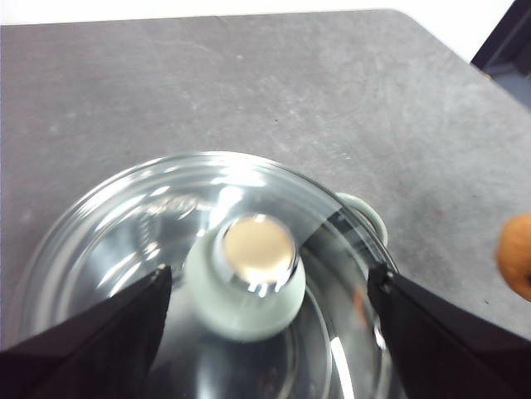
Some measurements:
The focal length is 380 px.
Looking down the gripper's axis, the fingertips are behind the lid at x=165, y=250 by 17 centimeters.
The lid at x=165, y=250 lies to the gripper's left.
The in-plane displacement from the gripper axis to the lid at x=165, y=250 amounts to 9 centimeters to the left and 8 centimeters down.
